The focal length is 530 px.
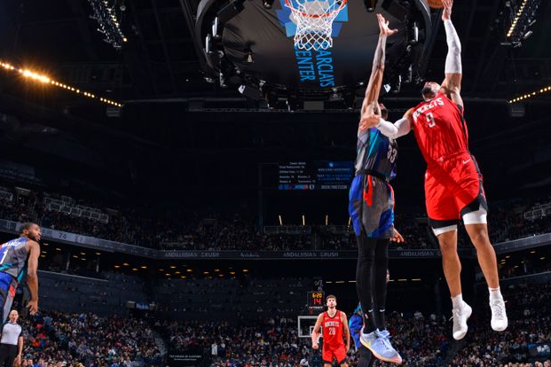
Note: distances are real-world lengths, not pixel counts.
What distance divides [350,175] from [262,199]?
227 inches

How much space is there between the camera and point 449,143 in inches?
192

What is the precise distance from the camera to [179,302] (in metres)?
36.1

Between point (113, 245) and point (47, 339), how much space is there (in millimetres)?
9096

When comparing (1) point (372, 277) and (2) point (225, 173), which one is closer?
(1) point (372, 277)

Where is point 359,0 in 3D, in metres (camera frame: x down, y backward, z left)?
(-4.49, -12.98, -2.07)

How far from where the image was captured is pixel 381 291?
5.39 metres

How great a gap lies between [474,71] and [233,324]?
67.9 ft

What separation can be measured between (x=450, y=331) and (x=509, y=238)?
685 centimetres

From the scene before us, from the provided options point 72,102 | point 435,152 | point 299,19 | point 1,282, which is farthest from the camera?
point 72,102

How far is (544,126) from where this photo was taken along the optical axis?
27.6 metres

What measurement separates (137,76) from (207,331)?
50.8 feet

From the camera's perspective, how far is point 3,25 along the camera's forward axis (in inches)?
950

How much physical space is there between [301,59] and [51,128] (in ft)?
73.1

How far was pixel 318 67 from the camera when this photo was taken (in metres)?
15.7

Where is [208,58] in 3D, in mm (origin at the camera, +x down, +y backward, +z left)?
(-3292, -14109, 1735)

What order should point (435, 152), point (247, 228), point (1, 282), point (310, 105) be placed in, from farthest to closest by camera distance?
point (247, 228) > point (310, 105) > point (1, 282) > point (435, 152)

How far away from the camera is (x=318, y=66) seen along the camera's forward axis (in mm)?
15696

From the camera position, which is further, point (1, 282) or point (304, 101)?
point (304, 101)

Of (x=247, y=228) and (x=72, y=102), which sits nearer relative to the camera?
(x=72, y=102)

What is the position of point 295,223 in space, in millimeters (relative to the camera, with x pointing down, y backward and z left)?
(2495, -33100, -1277)

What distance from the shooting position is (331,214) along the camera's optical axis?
1264 inches

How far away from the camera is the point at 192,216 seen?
3874 centimetres
